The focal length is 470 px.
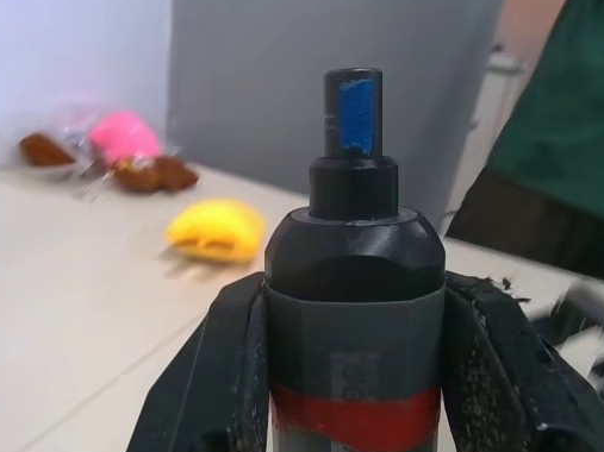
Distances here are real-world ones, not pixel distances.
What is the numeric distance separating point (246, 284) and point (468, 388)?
0.042m

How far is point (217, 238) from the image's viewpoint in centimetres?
46.0

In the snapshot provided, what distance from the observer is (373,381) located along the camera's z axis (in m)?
0.078

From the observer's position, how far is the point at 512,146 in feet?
2.552

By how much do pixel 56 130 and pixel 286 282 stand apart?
28.31 inches

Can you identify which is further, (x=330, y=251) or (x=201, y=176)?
(x=201, y=176)

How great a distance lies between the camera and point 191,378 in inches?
2.59

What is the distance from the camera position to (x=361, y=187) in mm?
80

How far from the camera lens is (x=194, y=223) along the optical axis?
46.5cm

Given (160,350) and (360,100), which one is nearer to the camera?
(360,100)

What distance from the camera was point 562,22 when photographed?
2.421 feet

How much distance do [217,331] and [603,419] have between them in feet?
0.180

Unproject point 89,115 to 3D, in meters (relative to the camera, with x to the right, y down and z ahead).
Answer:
(-0.334, -0.174, 0.749)

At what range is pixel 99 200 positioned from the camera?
22.20 inches

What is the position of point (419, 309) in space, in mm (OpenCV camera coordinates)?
(19, 14, 76)

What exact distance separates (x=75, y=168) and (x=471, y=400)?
0.667 m

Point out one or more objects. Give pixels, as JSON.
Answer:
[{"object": "red band", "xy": [355, 418]}]

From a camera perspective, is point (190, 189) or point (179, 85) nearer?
point (190, 189)
